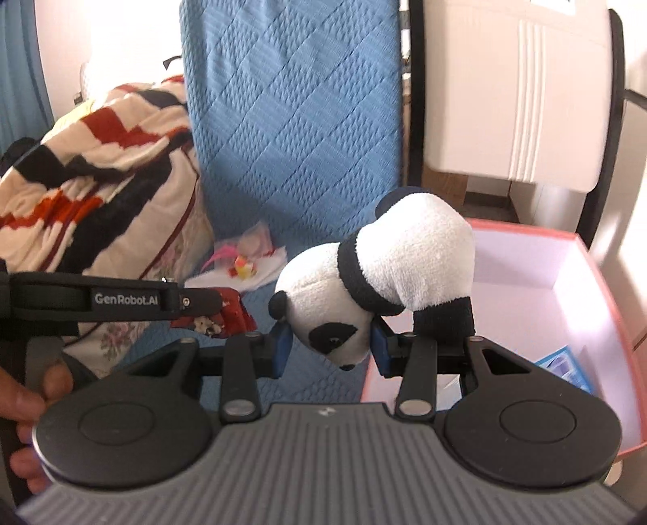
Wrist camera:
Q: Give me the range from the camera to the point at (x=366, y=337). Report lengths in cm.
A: 11.9 cm
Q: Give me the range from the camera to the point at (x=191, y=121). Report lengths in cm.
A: 44.8 cm
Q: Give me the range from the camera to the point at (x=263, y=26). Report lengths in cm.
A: 33.9 cm
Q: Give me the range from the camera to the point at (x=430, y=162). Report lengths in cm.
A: 38.7 cm
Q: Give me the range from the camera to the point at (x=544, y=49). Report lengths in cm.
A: 24.9 cm
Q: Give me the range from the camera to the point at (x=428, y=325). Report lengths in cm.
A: 9.2 cm
